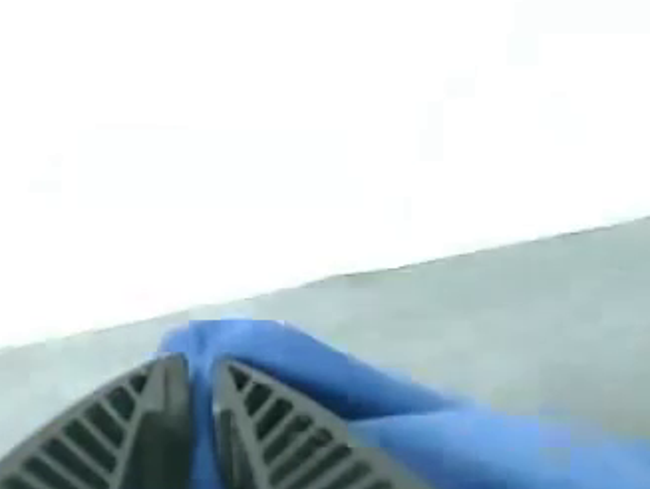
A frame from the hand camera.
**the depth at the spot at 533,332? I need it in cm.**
I'd say 49.8 cm.

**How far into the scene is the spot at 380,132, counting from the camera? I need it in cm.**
About 50.0 cm from the camera.

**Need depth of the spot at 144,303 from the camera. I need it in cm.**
Roughly 58.9 cm.

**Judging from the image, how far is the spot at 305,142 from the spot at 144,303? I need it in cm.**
That's roughly 16.9 cm.

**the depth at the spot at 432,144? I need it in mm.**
506 mm from the camera.

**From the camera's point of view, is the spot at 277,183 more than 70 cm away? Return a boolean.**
false

